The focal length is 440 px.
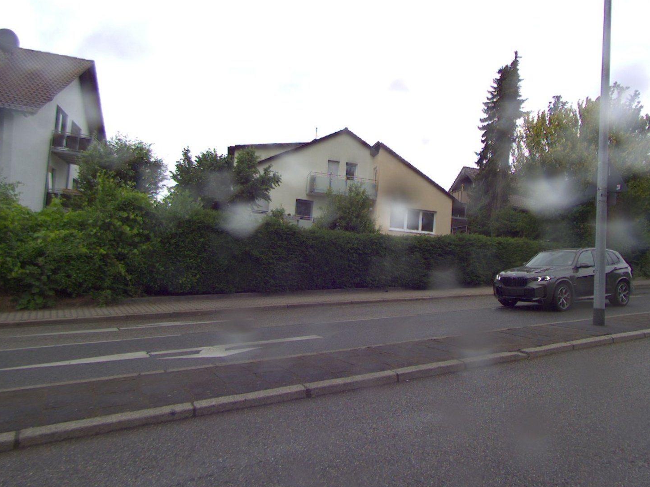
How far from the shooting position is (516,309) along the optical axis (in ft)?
37.8

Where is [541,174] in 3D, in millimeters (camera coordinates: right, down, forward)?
(14110, -4313, 28738)

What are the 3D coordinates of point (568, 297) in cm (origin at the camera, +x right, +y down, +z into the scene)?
(688, 148, 1246)

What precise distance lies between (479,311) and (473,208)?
75.1ft

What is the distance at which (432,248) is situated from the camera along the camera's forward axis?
1877 centimetres

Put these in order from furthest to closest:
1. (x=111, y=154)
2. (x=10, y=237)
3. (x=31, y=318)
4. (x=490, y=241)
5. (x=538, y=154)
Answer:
1. (x=538, y=154)
2. (x=490, y=241)
3. (x=111, y=154)
4. (x=10, y=237)
5. (x=31, y=318)

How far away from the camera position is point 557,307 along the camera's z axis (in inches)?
481

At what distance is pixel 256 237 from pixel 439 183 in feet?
59.8

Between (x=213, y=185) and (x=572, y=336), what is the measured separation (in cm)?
1986

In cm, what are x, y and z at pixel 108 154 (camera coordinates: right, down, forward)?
(-755, -300, 1549)

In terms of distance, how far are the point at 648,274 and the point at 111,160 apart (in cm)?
3221

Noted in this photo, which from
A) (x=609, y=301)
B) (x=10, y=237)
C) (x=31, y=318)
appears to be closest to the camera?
(x=31, y=318)

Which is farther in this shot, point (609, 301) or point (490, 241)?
point (490, 241)

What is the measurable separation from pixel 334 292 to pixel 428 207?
52.1ft

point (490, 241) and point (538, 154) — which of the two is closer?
point (490, 241)

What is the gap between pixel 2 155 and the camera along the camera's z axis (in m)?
18.2

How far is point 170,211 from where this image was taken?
1350 centimetres

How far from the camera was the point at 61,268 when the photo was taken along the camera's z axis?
1176 centimetres

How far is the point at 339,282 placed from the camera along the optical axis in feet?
54.7

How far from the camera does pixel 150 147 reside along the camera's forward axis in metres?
17.6

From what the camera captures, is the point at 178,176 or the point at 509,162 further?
the point at 509,162

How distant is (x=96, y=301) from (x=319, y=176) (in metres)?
17.8

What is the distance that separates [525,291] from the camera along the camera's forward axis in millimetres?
12812
